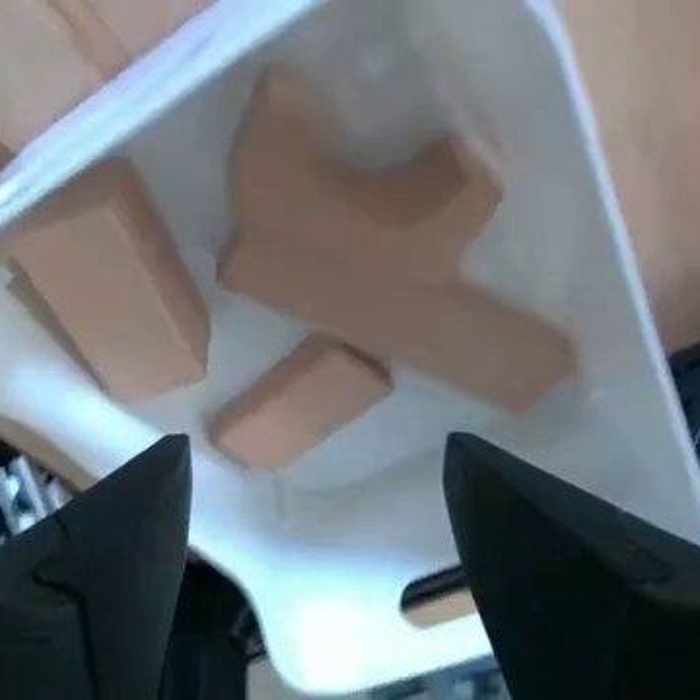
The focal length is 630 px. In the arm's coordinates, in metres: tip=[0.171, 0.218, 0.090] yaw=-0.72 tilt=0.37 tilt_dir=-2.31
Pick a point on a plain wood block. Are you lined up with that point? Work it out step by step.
Plain wood block: at (444, 329)
Going straight down, the gripper lands at: (306, 220)
Error right in the picture ≈ 0.046 m
Error up in the picture ≈ -0.040 m
Picture right, in the arm's axes = (cos(yaw), sin(yaw)) = (cos(-0.72), sin(-0.72)) = (0.752, -0.659)
Picture up, in the arm's axes = (-sin(yaw), cos(yaw)) = (0.659, 0.752)
Move = error right · picture right + error up · picture up = 0.046 · (0.752, -0.659) + (-0.040) · (0.659, 0.752) = (0.008, -0.060) m
Target = tip + move = (0.171, 0.218) + (0.008, -0.060) = (0.179, 0.158) m
Distance to move = √(0.008² + (-0.060)²) = 0.061 m
Lined up (within 0.02 m)? 0.061 ≥ 0.02, so no
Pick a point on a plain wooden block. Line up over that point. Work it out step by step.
Plain wooden block: at (323, 385)
Going straight down, the gripper lands at: (306, 220)
Error right in the picture ≈ 0.009 m
Error up in the picture ≈ -0.064 m
Picture right, in the arm's axes = (cos(yaw), sin(yaw)) = (cos(-0.72), sin(-0.72)) = (0.752, -0.659)
Picture up, in the arm's axes = (-sin(yaw), cos(yaw)) = (0.659, 0.752)
Move = error right · picture right + error up · picture up = 0.009 · (0.752, -0.659) + (-0.064) · (0.659, 0.752) = (-0.035, -0.054) m
Target = tip + move = (0.171, 0.218) + (-0.035, -0.054) = (0.136, 0.164) m
Distance to move = √((-0.035)² + (-0.054)²) = 0.064 m
Lined up before moving (within 0.02 m)? 0.064 ≥ 0.02, so no
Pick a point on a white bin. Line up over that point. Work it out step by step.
White bin: at (323, 531)
Going straight down, the gripper lands at: (306, 220)
Error right in the picture ≈ 0.014 m
Error up in the picture ≈ -0.142 m
Picture right, in the arm's axes = (cos(yaw), sin(yaw)) = (cos(-0.72), sin(-0.72)) = (0.752, -0.659)
Picture up, in the arm's axes = (-sin(yaw), cos(yaw)) = (0.659, 0.752)
Move = error right · picture right + error up · picture up = 0.014 · (0.752, -0.659) + (-0.142) · (0.659, 0.752) = (-0.083, -0.116) m
Target = tip + move = (0.171, 0.218) + (-0.083, -0.116) = (0.088, 0.102) m
Distance to move = √((-0.083)² + (-0.116)²) = 0.143 m
Lined up before moving (within 0.02 m)? 0.143 ≥ 0.02, so no
